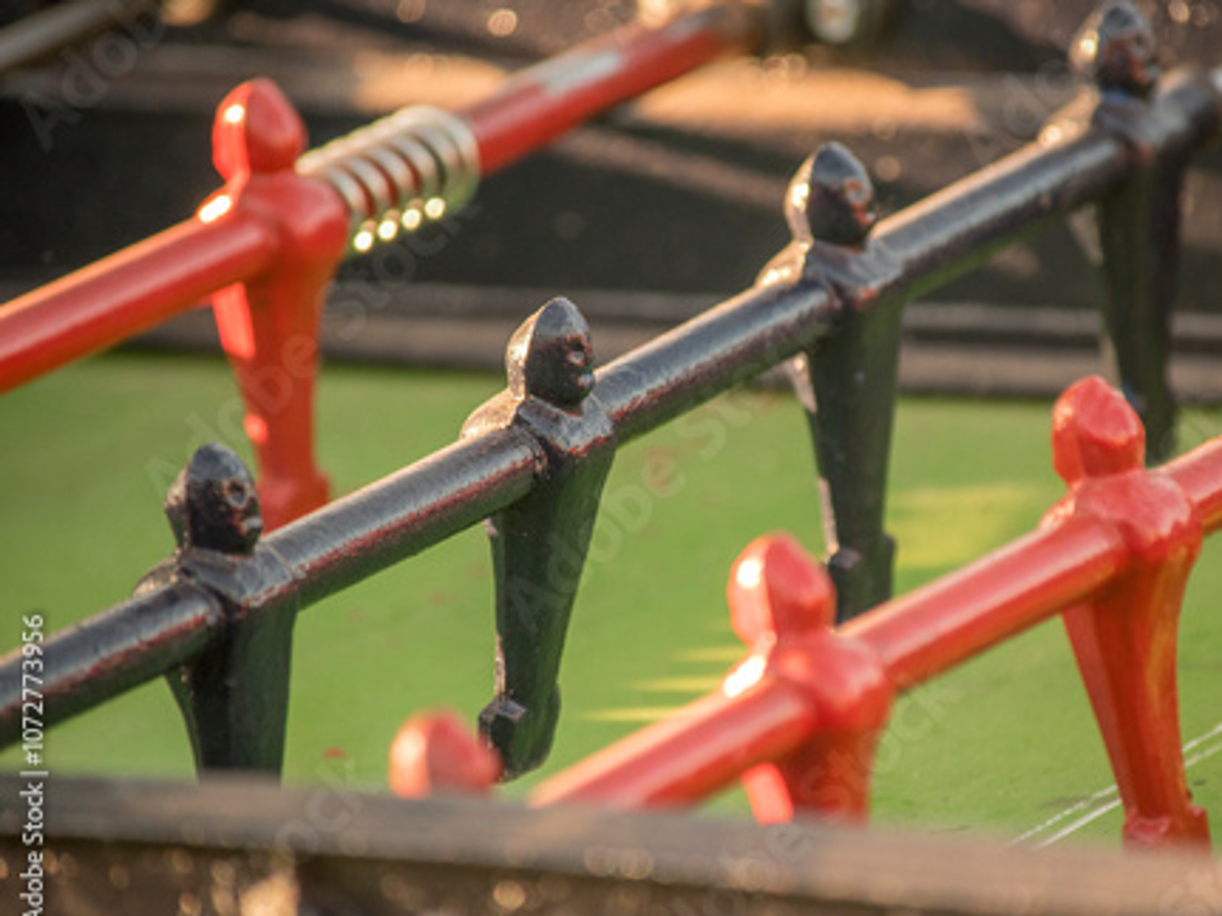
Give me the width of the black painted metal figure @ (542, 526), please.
2.5cm
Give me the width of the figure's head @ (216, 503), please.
1.9cm
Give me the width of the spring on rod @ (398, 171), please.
3.5cm
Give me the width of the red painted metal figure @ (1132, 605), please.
2.6cm
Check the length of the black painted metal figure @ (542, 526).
11.5cm
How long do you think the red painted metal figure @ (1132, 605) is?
10.7cm
